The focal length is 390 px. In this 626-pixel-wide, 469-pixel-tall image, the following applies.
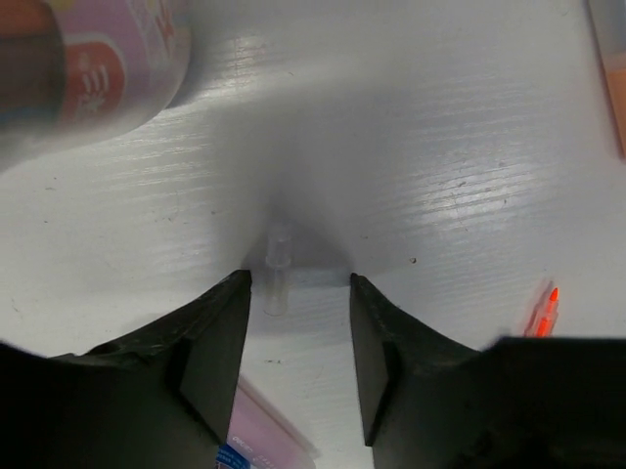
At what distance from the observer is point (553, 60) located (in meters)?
0.121

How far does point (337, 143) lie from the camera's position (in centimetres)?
13.0

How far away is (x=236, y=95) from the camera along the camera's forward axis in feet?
0.397

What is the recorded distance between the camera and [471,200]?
0.143 m

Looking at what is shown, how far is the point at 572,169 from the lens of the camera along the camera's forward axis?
0.140m

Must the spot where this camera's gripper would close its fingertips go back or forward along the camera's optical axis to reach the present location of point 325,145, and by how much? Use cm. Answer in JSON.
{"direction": "back", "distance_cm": 1.9}

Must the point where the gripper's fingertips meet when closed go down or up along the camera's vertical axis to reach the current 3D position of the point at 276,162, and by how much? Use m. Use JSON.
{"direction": "up", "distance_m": 0.042}

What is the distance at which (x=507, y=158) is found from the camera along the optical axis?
0.136m

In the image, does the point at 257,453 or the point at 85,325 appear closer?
the point at 85,325

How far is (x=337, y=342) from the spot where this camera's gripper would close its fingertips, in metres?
0.042

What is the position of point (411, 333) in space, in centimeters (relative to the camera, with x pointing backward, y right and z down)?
(-8.6, 2.2, 2.1)

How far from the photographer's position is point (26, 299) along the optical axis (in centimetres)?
15.2

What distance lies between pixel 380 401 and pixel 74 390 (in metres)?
0.056

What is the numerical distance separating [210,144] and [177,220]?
3.2cm

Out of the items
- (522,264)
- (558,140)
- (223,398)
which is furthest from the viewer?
(522,264)

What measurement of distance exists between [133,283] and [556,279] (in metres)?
0.176

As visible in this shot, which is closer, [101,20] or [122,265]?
[101,20]

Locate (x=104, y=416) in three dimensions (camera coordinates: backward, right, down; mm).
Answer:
(-54, -30, 25)

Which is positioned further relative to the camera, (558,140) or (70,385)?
(558,140)

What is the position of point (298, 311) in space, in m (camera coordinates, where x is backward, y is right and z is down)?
(-0.163, -0.006, 0.031)

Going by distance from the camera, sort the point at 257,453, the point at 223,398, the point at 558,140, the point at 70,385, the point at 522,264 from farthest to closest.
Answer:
the point at 257,453 > the point at 522,264 > the point at 558,140 > the point at 223,398 > the point at 70,385

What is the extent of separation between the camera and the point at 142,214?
138 millimetres

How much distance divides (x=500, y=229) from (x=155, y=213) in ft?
0.430

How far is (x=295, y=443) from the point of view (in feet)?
0.663

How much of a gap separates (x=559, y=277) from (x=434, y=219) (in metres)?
0.066

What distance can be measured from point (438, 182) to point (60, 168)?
13.1cm

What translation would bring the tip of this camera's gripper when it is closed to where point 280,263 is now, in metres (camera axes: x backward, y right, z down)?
(-0.002, -0.007, -0.007)
